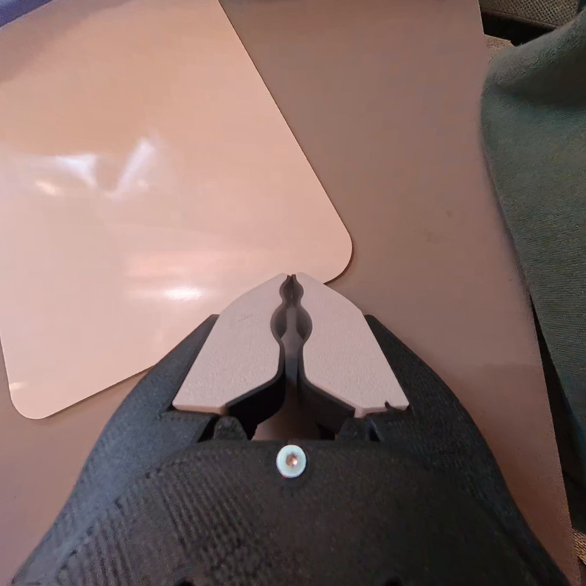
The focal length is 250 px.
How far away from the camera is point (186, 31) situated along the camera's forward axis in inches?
7.51

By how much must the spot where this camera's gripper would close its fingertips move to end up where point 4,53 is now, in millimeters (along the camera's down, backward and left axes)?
(-191, -61, 241)

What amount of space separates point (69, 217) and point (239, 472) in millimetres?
211

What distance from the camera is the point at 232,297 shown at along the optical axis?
152 millimetres

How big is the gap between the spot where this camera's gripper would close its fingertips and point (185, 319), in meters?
0.071

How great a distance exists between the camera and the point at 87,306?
6.28 inches

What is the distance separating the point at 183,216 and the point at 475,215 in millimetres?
182

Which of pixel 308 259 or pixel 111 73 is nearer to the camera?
pixel 308 259

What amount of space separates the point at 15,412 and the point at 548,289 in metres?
0.310

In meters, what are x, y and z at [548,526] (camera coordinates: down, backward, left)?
(0.111, -0.117, -0.121)

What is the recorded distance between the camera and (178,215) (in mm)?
165

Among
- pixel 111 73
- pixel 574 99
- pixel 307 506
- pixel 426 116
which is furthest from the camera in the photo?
pixel 111 73

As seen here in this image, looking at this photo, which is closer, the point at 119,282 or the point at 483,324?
the point at 483,324

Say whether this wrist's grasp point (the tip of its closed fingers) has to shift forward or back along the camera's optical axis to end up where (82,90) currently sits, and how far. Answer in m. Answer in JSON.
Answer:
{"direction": "forward", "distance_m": 0.046}

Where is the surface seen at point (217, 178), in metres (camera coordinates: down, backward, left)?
(-0.078, -0.167, 0.051)

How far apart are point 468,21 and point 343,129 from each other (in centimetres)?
11.6

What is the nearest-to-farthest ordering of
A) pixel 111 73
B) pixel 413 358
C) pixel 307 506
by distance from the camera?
pixel 307 506
pixel 413 358
pixel 111 73

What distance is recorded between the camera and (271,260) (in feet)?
0.502

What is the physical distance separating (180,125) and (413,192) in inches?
6.60

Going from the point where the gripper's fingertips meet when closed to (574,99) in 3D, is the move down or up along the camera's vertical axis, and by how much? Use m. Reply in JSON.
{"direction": "up", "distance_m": 0.082}

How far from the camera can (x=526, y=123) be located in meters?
0.133

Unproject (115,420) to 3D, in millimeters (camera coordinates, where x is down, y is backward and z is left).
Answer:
(31, -61, 44)

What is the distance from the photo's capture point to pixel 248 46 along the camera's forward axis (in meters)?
0.183

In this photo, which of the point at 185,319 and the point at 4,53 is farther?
the point at 4,53

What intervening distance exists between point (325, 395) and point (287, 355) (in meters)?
0.077

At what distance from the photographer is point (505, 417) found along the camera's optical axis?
126 mm

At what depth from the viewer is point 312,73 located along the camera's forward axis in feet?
0.571
